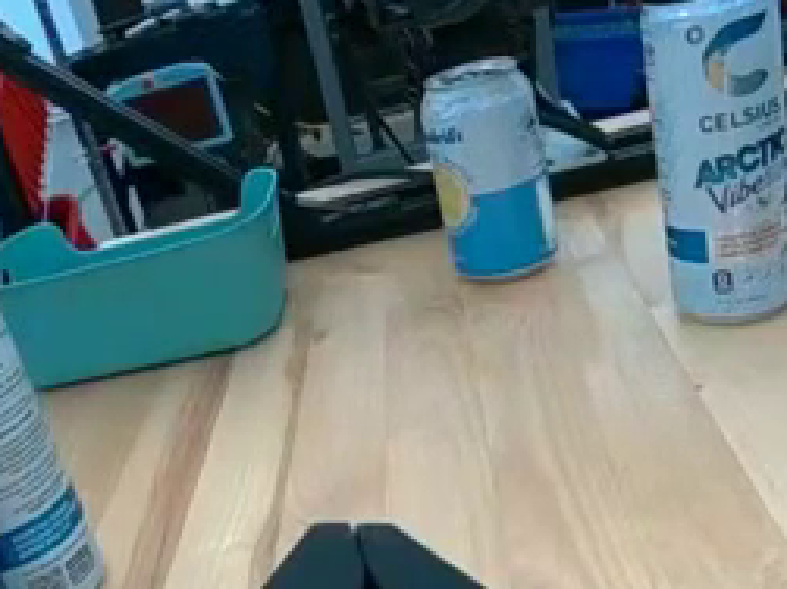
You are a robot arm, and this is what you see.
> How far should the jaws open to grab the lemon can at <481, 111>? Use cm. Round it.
6
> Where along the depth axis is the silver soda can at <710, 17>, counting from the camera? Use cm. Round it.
43
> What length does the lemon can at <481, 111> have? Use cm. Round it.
13
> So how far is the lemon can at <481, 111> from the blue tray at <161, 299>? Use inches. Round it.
9
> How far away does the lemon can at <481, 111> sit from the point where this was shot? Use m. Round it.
0.58
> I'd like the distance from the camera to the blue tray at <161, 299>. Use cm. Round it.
63
